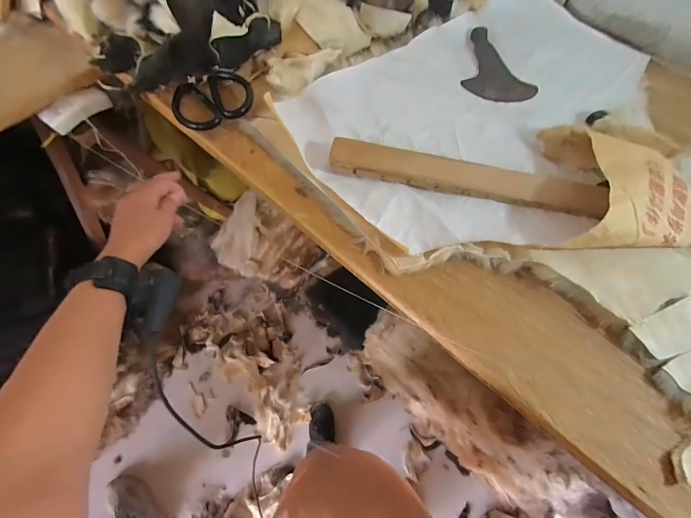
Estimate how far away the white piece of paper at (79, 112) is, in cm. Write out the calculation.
Opposite edges: (48, 126), (104, 92)
Real size across the line of sight ≈ 10.4 cm
Apparent size = √((104 − 48)² + (126 − 92)²) = 66 px
Focal length ≈ 330 px
Distance = focal length × real size / apparent size = 330 × 10.4 / 66 = 52.0 cm
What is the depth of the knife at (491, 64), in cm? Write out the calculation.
Opposite edges: (471, 30), (531, 98)
Real size across the line of sight ≈ 15.1 cm
Apparent size = √((531 − 471)² + (98 − 30)²) = 91 px
Distance = focal length × real size / apparent size = 330 × 15.1 / 91 = 54.8 cm
